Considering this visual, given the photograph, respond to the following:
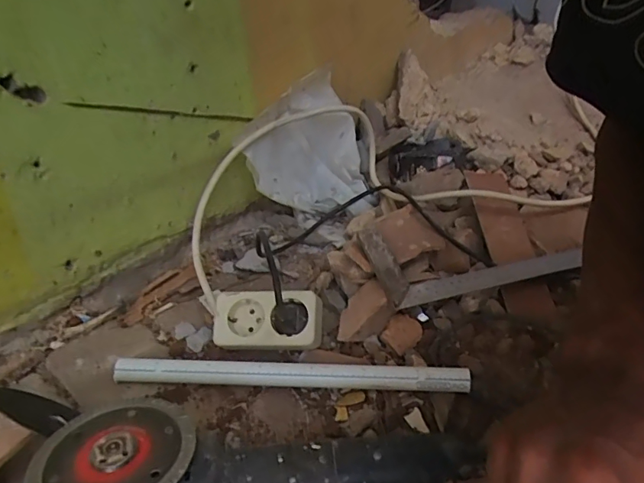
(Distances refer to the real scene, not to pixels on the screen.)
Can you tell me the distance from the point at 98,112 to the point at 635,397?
492 mm

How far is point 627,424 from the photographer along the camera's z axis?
0.200 meters

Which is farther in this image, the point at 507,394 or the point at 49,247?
the point at 49,247

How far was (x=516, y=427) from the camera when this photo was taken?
220mm

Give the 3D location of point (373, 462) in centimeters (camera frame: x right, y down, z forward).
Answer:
(3.7, 16.0, 33.4)

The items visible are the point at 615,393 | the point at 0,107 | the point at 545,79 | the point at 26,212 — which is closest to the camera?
the point at 615,393

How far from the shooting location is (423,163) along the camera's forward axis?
697 mm

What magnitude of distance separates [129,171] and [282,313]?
23.2 centimetres

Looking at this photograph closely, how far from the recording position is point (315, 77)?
2.157 feet

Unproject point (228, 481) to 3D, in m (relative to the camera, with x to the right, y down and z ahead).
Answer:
(-0.064, 0.165, 0.324)

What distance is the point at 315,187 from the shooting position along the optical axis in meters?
0.713

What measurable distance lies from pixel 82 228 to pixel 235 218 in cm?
21.5

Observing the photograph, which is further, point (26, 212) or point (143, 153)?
point (143, 153)

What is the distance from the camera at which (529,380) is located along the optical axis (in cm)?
45.2

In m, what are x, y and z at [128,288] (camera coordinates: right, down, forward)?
(-0.227, 0.056, 0.577)

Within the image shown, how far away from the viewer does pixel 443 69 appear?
0.941 metres

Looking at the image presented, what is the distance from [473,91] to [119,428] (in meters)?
0.849

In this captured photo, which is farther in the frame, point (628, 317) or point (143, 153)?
point (143, 153)

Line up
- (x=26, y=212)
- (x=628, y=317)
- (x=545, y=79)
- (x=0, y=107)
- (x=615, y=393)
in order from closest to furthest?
1. (x=615, y=393)
2. (x=628, y=317)
3. (x=0, y=107)
4. (x=26, y=212)
5. (x=545, y=79)

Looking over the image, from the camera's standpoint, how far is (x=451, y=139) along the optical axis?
716 millimetres

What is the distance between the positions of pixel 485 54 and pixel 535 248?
2.002 feet

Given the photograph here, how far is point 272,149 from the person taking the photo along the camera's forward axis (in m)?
0.650

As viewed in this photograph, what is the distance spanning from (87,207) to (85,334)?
5.35 inches
